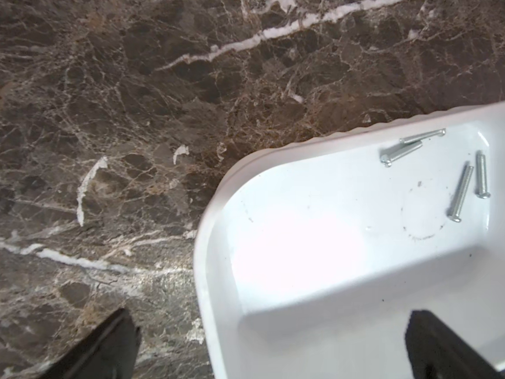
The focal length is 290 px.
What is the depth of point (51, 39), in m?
0.156
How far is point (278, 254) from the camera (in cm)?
20.8
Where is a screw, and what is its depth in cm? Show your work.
Pixel: (454, 213)
Opposite edges: (453, 220), (467, 162)
Span in the image = √((467 - 453)² + (220 - 162)²) = 60 px
True span ≈ 4.5 cm
Distance = focal length × true span / span in the image = 290 × 4.5 / 60 = 21.8 cm
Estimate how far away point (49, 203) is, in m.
0.169
